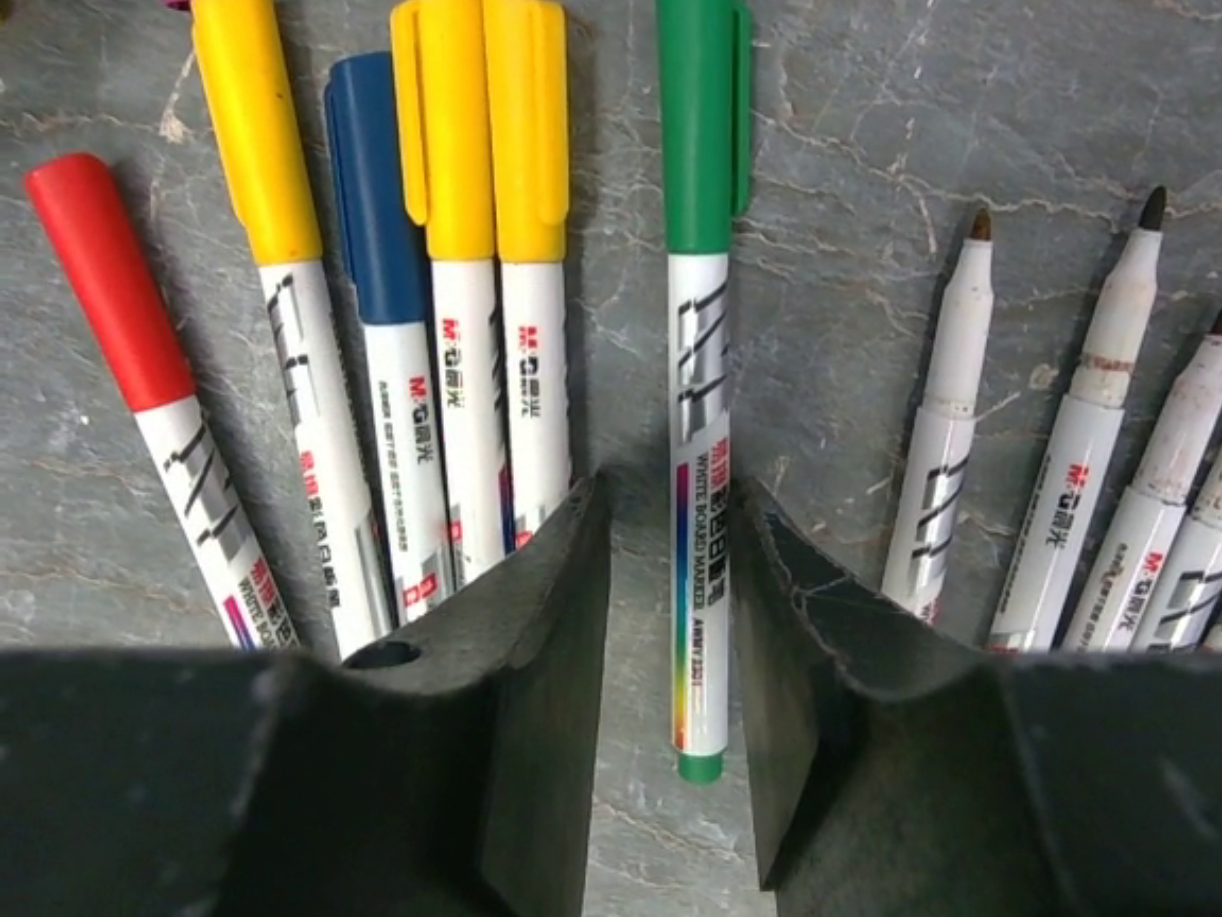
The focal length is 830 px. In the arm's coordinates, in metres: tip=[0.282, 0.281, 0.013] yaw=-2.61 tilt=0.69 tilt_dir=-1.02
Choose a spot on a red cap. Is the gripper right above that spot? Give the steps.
Red cap: pixel (73, 189)
Going straight down, the gripper lands at: (668, 503)
Error right in the picture ≈ -0.094 m
Error up in the picture ≈ 0.054 m
Picture right, in the arm's axes = (cos(yaw), sin(yaw)) = (cos(-2.61), sin(-2.61)) = (-0.862, -0.507)
Picture up, in the arm's axes = (-sin(yaw), cos(yaw)) = (0.507, -0.862)
Move = error right × picture right + error up × picture up = -0.094 × (-0.862, -0.507) + 0.054 × (0.507, -0.862) = (0.108, 0.001) m
New position = tip + move = (0.282, 0.281) + (0.108, 0.001) = (0.390, 0.282) m
Length of the move = √(0.108² + 0.001²) = 0.108 m
Lined up (within 0.02 m)? 0.108 ≥ 0.02, so no
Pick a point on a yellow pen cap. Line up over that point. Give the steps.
Yellow pen cap: pixel (435, 26)
Going straight down, the gripper lands at: (668, 503)
Error right in the picture ≈ -0.034 m
Error up in the picture ≈ 0.078 m
Picture right, in the arm's axes = (cos(yaw), sin(yaw)) = (cos(-2.61), sin(-2.61)) = (-0.862, -0.507)
Picture up, in the arm's axes = (-sin(yaw), cos(yaw)) = (0.507, -0.862)
Move = error right × picture right + error up × picture up = -0.034 × (-0.862, -0.507) + 0.078 × (0.507, -0.862) = (0.069, -0.050) m
New position = tip + move = (0.282, 0.281) + (0.069, -0.050) = (0.351, 0.231) m
Length of the move = √(0.069² + (-0.050)²) = 0.085 m
Already lined up (within 0.02 m)? 0.085 ≥ 0.02, so no
